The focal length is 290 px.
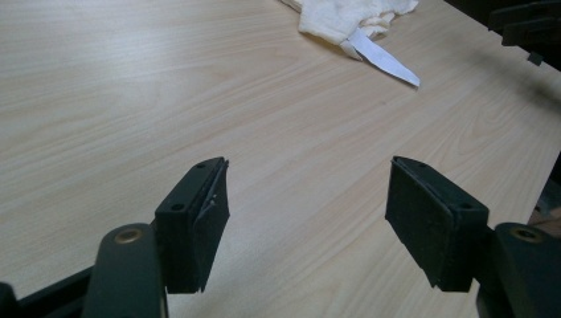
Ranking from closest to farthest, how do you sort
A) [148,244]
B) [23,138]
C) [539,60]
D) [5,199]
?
[148,244] < [5,199] < [23,138] < [539,60]

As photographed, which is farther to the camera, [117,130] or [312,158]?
[312,158]

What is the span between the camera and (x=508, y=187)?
0.250m

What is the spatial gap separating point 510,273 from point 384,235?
0.453ft

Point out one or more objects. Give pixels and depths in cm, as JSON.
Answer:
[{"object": "cloth", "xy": [344, 16], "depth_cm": 32.7}]

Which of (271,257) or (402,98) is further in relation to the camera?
(402,98)

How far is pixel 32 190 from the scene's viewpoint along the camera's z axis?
0.487ft

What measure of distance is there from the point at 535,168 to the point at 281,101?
257mm

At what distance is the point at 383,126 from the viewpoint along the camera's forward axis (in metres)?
0.254

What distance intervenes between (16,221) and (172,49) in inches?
6.52

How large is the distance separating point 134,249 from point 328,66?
0.265 m

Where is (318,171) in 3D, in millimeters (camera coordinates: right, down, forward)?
(27, 9, 204)

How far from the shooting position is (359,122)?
0.249 meters

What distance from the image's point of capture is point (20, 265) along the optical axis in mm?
128

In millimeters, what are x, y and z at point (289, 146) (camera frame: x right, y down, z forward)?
(6, -9, 211)

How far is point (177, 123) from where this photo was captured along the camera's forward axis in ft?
0.647

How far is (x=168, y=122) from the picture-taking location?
0.196 metres

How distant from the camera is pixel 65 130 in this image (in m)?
0.172
